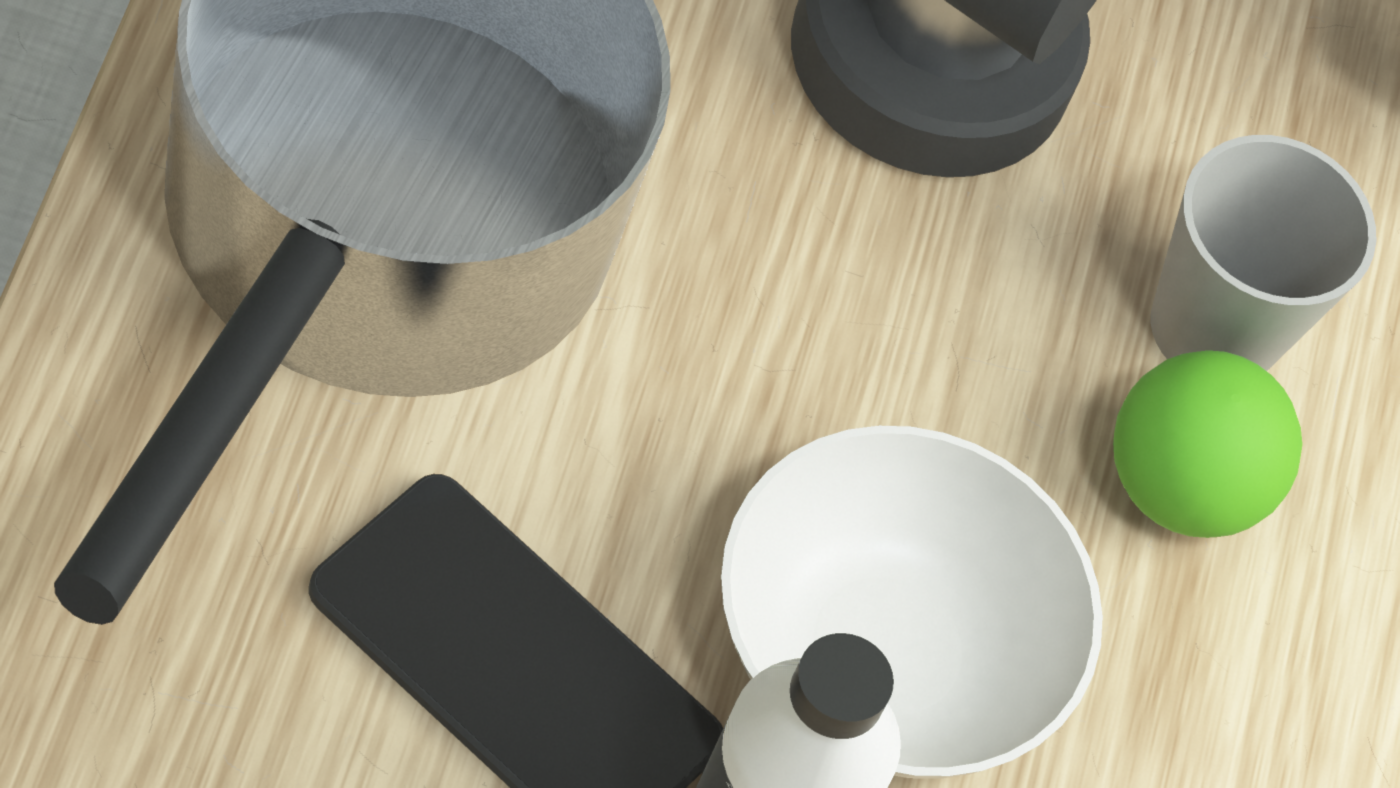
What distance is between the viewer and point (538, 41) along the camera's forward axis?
145.8cm

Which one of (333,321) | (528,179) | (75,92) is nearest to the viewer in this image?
(333,321)

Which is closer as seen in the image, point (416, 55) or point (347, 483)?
point (347, 483)

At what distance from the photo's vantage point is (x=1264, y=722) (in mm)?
1396

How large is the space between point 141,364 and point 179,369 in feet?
0.04

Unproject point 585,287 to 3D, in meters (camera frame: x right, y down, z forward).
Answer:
(-0.040, -0.037, 1.391)

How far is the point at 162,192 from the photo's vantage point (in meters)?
1.42

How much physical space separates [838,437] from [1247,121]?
0.26 metres

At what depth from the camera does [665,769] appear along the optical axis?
1.33 metres

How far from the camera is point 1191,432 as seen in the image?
1378mm

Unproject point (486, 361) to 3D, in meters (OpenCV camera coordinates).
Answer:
(-0.075, -0.011, 1.387)

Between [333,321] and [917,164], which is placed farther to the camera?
[917,164]

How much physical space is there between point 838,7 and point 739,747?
34.7 cm

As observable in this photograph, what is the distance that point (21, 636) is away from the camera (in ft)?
4.34

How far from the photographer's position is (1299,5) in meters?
1.56

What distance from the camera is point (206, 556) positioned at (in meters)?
1.35

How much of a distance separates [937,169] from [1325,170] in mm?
145
